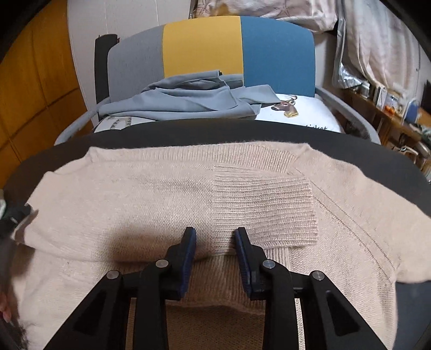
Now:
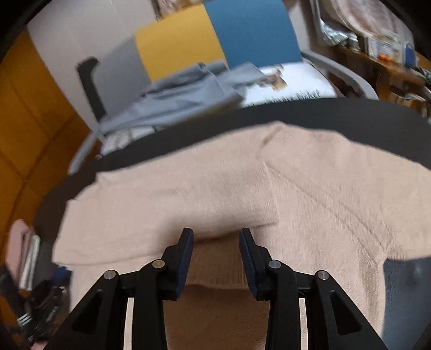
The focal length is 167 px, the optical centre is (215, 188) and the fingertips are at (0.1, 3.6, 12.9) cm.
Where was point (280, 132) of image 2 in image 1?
[308, 152]
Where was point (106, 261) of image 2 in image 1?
[82, 252]
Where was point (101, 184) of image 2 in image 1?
[92, 160]
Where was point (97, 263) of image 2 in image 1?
[69, 255]
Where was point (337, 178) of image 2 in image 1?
[358, 206]
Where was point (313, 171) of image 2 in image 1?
[338, 196]
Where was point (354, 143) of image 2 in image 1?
[368, 179]
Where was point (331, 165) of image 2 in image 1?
[352, 193]
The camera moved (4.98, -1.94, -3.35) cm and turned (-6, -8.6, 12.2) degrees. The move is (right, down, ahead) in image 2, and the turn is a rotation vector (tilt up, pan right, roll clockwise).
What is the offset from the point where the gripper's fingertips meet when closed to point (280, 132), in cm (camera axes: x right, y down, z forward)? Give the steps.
In image 1: (308, 152)
Lens distortion: too large to triangulate
Estimated depth ~ 19.3 cm
Right of the camera ~ 8.3 cm
Down from the camera ~ -7.2 cm
From the fingertips = (right, down, depth) - fingertips = (8.3, -7.2, 19.3) - (0.1, 3.6, 12.9) = (8.2, -10.8, 6.4) cm
Between the fingers? no
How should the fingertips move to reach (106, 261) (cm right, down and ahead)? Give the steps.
In image 1: (82, 252)
Lens distortion: too large to triangulate
Estimated depth ~ 16.8 cm
Right of the camera ~ -14.4 cm
Down from the camera ~ 9.6 cm
From the fingertips = (right, down, depth) - fingertips = (-14.4, 9.6, 16.8) - (0.1, 3.6, 12.9) = (-14.5, 6.0, 3.9) cm
Between the fingers? no
